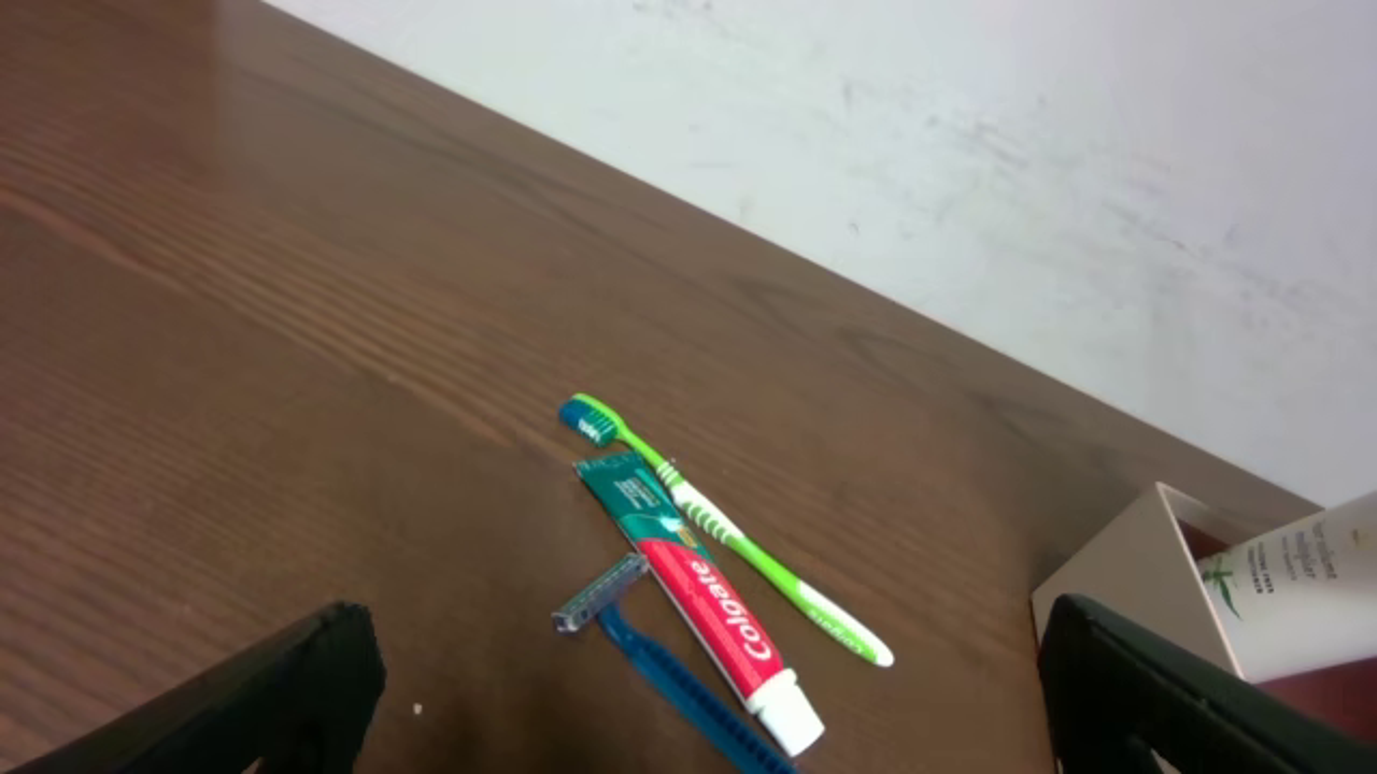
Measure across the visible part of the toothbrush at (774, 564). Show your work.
Actual span ≈ 18.4 cm
Endpoints: (568, 400), (892, 659)
Span in pixels = √((892 - 568)² + (659 - 400)²) = 415 px
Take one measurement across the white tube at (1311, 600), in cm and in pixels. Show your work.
Actual span ≈ 5.2 cm
Endpoints: (1285, 527), (1335, 664)
Span in pixels = √((1335 - 1285)² + (664 - 527)²) = 146 px
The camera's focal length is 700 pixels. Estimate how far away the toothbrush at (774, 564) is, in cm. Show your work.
Depth = focal length · actual span / span in pixels = 700 · 18.4 / 415 = 31.0 cm
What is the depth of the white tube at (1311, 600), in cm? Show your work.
Depth = focal length · actual span / span in pixels = 700 · 5.2 / 146 = 24.9 cm
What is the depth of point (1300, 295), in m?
0.52
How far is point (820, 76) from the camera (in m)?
0.52
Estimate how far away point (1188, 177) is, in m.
0.50
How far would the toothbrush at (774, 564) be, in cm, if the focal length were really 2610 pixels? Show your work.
Depth = focal length · actual span / span in pixels = 2610 · 18.4 / 415 = 115.7 cm
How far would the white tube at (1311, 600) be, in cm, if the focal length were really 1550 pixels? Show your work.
Depth = focal length · actual span / span in pixels = 1550 · 5.2 / 146 = 55.2 cm
